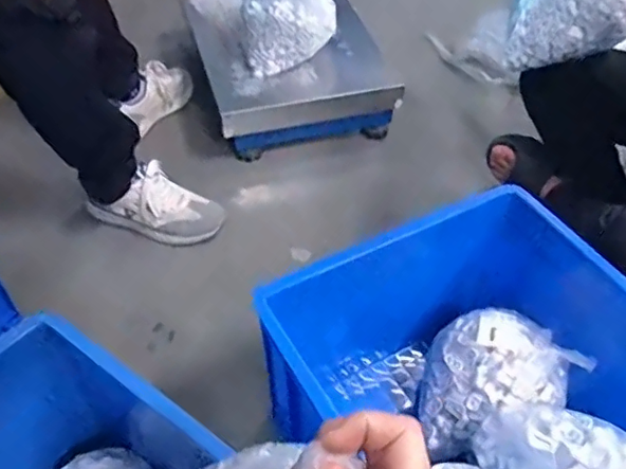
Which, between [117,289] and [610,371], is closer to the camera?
[610,371]

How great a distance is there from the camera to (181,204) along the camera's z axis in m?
1.093

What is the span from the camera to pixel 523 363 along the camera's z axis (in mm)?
770

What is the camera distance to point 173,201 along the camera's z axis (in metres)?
1.092

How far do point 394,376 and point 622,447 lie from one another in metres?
0.329

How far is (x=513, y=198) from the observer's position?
802 millimetres

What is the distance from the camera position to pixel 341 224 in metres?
1.250

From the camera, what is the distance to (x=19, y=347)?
768mm

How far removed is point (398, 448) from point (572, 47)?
3.067 feet

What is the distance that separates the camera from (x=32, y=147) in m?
1.276

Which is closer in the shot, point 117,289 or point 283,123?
point 117,289

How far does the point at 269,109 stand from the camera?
1229 millimetres

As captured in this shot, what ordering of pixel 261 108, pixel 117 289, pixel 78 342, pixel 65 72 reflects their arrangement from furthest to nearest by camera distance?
pixel 261 108 → pixel 117 289 → pixel 65 72 → pixel 78 342

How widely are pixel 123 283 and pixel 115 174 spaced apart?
0.635 ft

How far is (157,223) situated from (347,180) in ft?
1.354

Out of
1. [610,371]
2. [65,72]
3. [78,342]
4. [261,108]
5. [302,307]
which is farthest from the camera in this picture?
[261,108]

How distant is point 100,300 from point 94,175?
0.221m

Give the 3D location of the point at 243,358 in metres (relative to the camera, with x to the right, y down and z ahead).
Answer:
(-0.114, 0.206, 0.975)

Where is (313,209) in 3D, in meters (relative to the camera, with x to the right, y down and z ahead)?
(0.002, -0.051, 1.228)

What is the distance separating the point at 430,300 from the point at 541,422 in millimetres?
242

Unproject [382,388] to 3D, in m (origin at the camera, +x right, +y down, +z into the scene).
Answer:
(0.106, 0.235, 0.884)

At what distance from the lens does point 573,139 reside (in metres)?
1.166

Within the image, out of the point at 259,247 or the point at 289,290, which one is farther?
the point at 259,247
